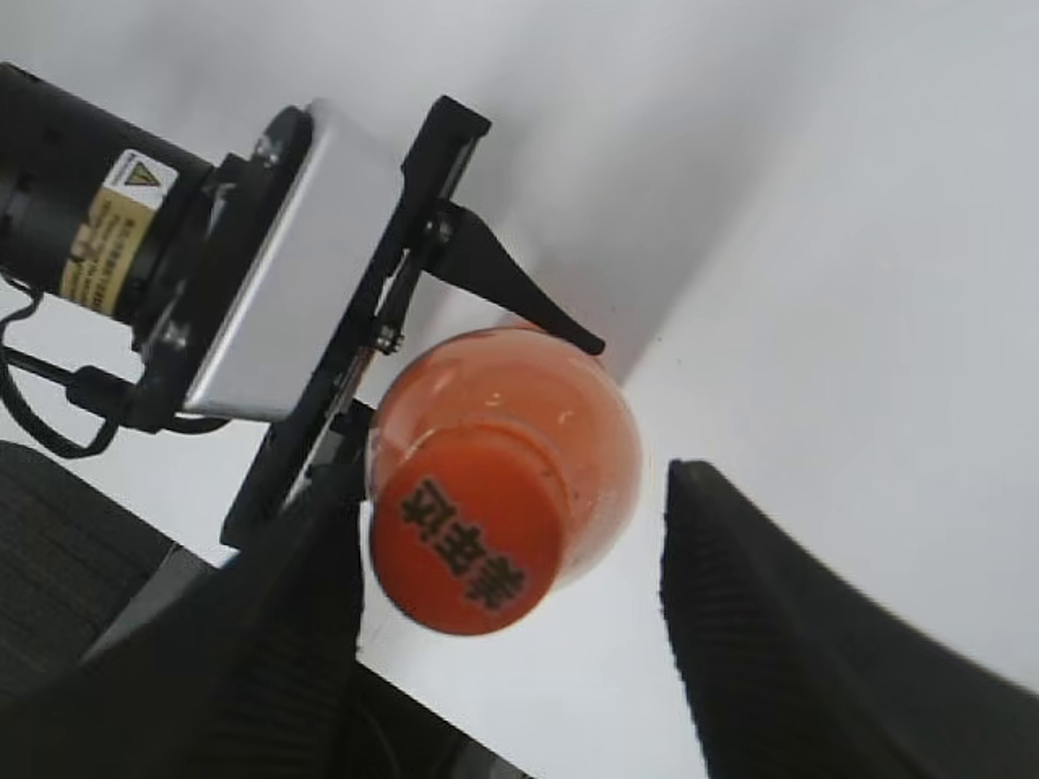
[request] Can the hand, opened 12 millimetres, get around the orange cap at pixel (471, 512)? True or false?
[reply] false
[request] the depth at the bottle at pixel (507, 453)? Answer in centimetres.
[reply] 11.6 centimetres
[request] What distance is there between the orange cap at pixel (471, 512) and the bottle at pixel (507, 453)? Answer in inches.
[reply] 0.4 inches
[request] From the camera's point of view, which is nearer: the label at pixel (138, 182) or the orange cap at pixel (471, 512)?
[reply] the orange cap
